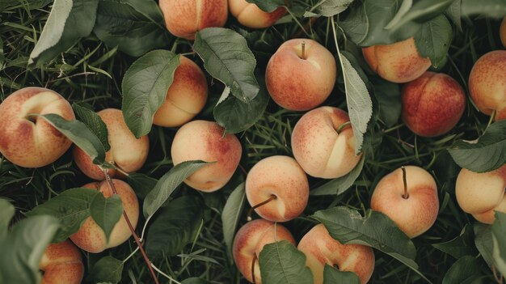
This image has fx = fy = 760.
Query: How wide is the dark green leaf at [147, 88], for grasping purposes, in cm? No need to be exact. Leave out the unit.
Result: 4
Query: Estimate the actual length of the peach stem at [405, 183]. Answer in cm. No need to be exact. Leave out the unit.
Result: 3
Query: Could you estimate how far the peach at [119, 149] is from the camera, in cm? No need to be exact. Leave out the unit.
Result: 71
